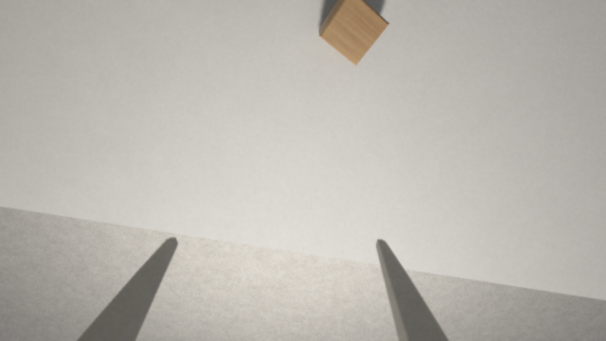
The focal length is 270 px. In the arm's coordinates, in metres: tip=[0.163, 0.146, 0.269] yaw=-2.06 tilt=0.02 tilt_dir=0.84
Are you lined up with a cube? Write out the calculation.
Cube: pixel (352, 28)
Going straight down, the gripper lands at: (298, 83)
Gap right in the image ≈ 0.042 m
Gap up in the image ≈ 0.053 m
Image right, in the arm's axes = (cos(yaw), sin(yaw)) = (cos(-2.06), sin(-2.06)) = (-0.470, -0.883)
Image up, in the arm's axes = (-sin(yaw), cos(yaw)) = (0.883, -0.470)
Move = gap right · image right + gap up · image up = 0.042 · (-0.470, -0.883) + 0.053 · (0.883, -0.470) = (0.027, -0.062) m
Goal = tip + move = (0.163, 0.146) + (0.027, -0.062) = (0.190, 0.084) m
Distance to move = √(0.027² + (-0.062)²) = 0.068 m
Lined up (within 0.02 m)? 0.068 ≥ 0.02, so no
